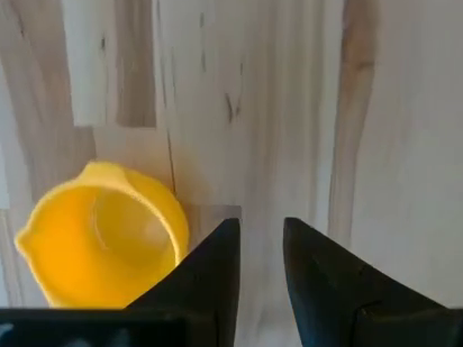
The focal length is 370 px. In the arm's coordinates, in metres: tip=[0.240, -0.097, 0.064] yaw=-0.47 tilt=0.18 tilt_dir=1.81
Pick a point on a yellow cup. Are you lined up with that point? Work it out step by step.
Yellow cup: at (102, 240)
Spot straight below the gripper: (270, 178)
Error right in the picture ≈ -0.091 m
Error up in the picture ≈ -0.037 m
Picture right, in the arm's axes = (cos(yaw), sin(yaw)) = (cos(-0.47), sin(-0.47)) = (0.892, -0.453)
Picture up, in the arm's axes = (-sin(yaw), cos(yaw)) = (0.453, 0.892)
Move = error right × picture right + error up × picture up = -0.091 × (0.892, -0.453) + (-0.037) × (0.453, 0.892) = (-0.098, 0.008) m
Goal = tip + move = (0.240, -0.097) + (-0.098, 0.008) = (0.142, -0.089) m
Distance to move = √((-0.098)² + 0.008²) = 0.098 m
Lined up (within 0.02 m)? 0.098 ≥ 0.02, so no
